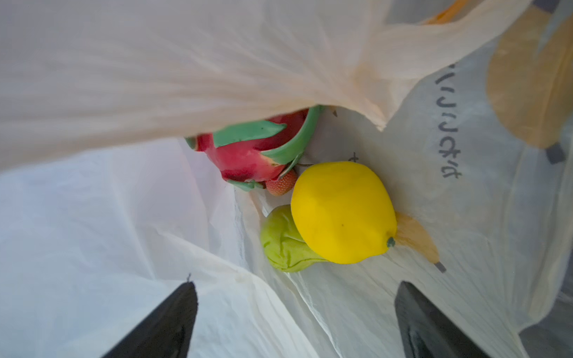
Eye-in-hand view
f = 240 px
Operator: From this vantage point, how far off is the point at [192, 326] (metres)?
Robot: approximately 0.099 metres
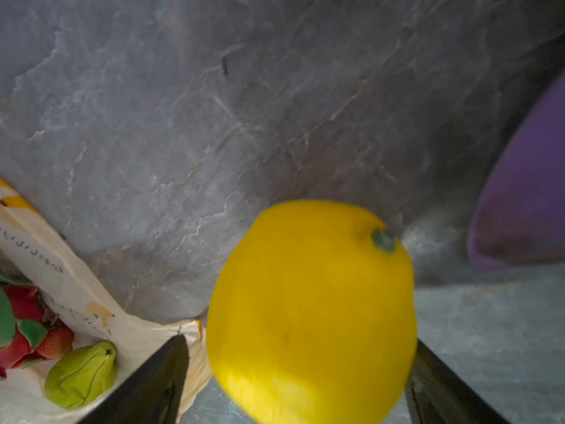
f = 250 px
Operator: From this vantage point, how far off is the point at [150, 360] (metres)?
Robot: approximately 0.080 metres
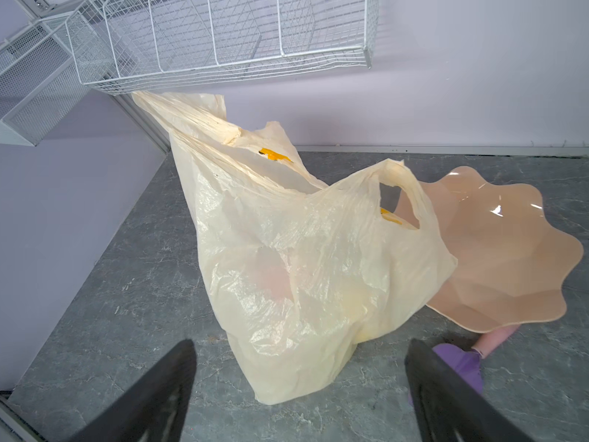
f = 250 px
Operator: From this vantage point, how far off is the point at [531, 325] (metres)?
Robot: approximately 0.354 metres
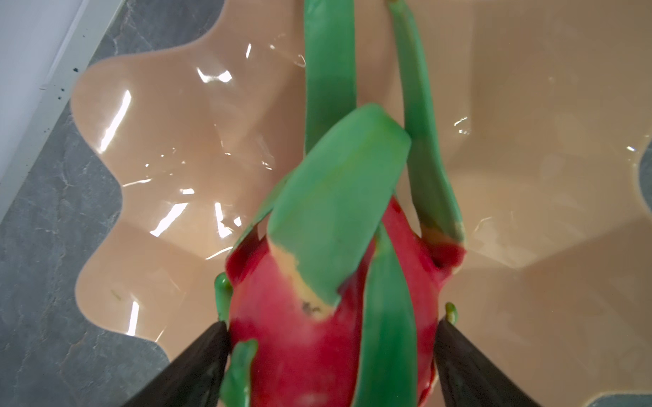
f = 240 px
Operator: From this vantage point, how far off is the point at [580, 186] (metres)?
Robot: approximately 0.114 metres
